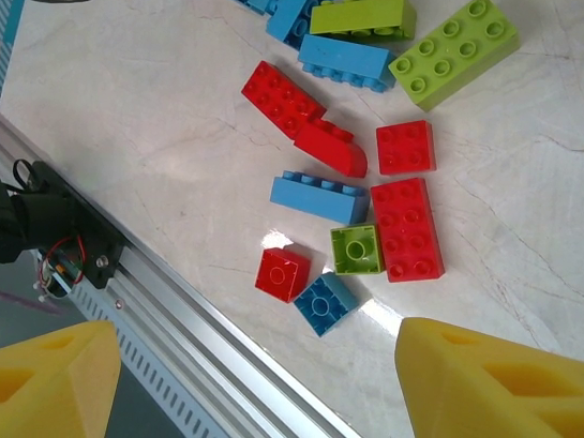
<question>Along the gripper's forward direction, how far do the fingertips have left to the lime green brick at (479, 36) in centimeters? Just the number.</question>
<answer>18</answer>
<question>Would the red studded plastic brick at (412, 256) remain out ahead of the end effector after it moves 35 centimetres forward?</question>
<answer>no</answer>
<question>Is the fingertip distance to the light blue brick at (314, 196) shorter than 30 centimetres?</question>
<answer>yes</answer>
<question>How far do I shift left or right to line up with the lime green brick at (479, 36) in centimeters? Just the number. Count left as positive.</question>
<answer>-13</answer>
<question>Would lining up on the red studded plastic brick at (412, 256) mean heading right?</question>
<answer>yes</answer>
